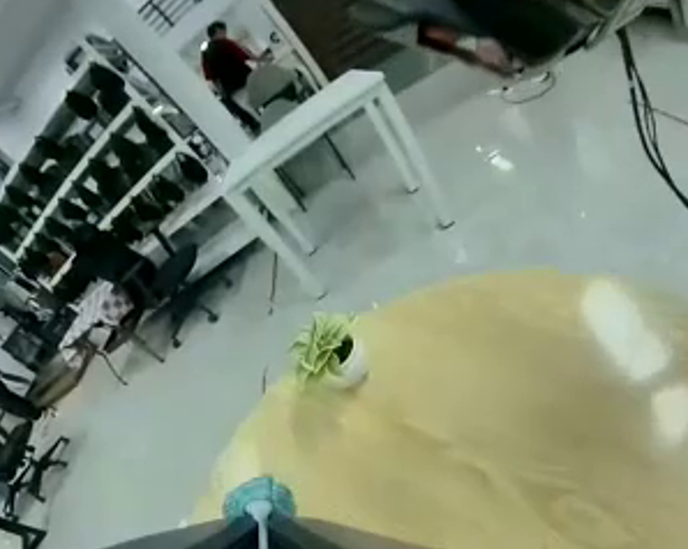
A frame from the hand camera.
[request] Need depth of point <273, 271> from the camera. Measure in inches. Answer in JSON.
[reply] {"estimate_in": 97.3}
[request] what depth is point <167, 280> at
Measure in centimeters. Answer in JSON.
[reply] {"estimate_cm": 226.8}
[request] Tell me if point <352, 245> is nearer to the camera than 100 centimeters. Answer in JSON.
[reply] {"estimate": false}
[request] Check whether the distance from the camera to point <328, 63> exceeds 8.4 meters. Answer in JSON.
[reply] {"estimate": false}
